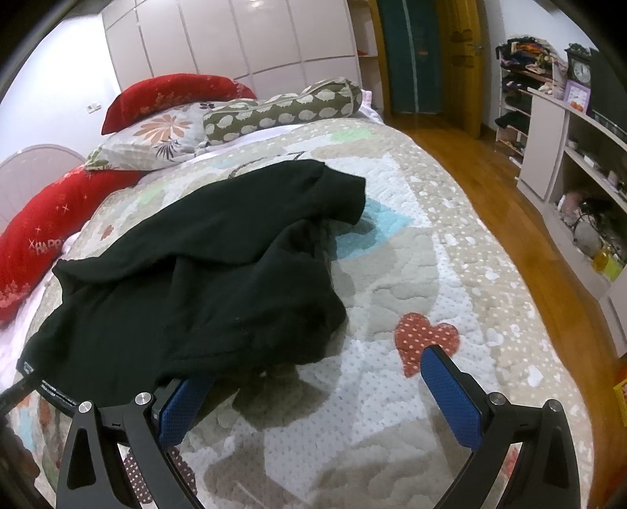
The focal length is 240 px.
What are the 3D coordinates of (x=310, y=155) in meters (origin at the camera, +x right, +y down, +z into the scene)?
(-0.008, -0.186, 0.333)

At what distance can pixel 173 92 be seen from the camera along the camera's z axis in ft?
1.720

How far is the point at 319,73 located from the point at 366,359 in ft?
6.866

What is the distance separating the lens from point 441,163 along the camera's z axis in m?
1.382

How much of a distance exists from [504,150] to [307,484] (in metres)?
2.369

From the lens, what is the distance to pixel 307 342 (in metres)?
0.137

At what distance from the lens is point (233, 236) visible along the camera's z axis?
20.3 cm

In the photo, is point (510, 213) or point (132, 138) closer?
point (132, 138)

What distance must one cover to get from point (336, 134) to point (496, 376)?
0.436 meters

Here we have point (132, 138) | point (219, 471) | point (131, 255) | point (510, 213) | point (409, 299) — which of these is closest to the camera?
point (219, 471)

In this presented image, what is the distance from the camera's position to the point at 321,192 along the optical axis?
169 mm

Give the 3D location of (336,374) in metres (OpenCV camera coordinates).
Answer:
(0.013, 0.058, 0.137)

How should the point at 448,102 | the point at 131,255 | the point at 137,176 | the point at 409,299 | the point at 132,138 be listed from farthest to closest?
the point at 448,102 > the point at 137,176 > the point at 132,138 > the point at 131,255 > the point at 409,299

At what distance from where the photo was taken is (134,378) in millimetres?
145

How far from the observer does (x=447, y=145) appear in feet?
5.169

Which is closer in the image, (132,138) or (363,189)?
(363,189)

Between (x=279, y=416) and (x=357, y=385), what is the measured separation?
50 mm

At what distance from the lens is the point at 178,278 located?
0.603ft

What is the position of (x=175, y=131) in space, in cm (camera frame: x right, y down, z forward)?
(-41.2, -43.4, 52.8)

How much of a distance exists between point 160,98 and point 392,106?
263.1 cm

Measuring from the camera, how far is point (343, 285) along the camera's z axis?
0.577ft

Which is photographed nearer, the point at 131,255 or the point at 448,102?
the point at 131,255

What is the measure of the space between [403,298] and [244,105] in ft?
2.060
